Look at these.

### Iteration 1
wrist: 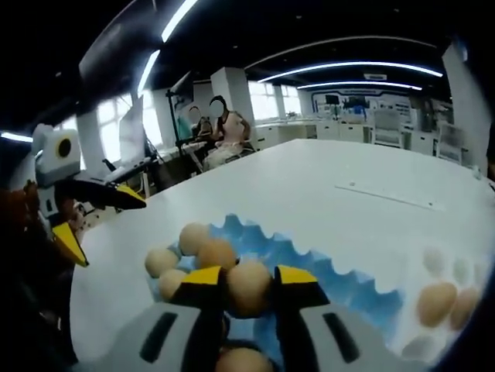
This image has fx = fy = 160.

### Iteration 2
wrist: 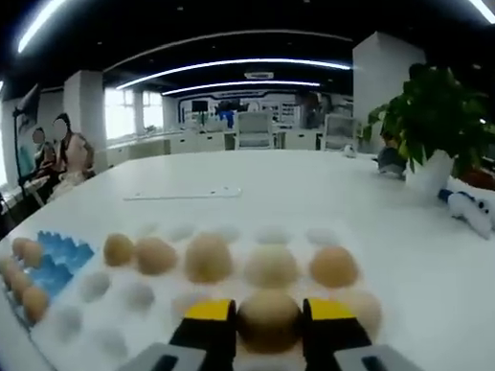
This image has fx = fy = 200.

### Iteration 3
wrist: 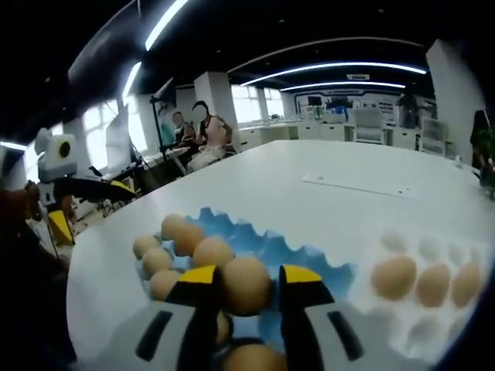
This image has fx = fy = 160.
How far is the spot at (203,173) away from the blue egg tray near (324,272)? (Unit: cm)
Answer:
55.0
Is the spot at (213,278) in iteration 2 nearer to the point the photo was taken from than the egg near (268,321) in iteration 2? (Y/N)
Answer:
N
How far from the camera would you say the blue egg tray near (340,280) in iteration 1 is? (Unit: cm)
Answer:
11.3
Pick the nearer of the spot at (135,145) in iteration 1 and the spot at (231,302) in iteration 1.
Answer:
spot at (231,302) in iteration 1
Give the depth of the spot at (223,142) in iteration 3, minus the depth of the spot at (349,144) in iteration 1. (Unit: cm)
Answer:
135.5
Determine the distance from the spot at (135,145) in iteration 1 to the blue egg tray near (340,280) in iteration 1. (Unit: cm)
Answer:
69.0
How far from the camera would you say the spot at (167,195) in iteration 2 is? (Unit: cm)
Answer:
43.3
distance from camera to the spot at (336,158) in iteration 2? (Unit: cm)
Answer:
76.1
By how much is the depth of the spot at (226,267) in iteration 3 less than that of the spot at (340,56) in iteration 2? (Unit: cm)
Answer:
374.4
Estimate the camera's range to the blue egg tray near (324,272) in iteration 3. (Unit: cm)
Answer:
12.7
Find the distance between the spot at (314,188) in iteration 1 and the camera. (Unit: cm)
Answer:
33.6
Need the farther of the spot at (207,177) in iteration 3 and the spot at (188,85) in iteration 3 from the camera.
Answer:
spot at (188,85) in iteration 3
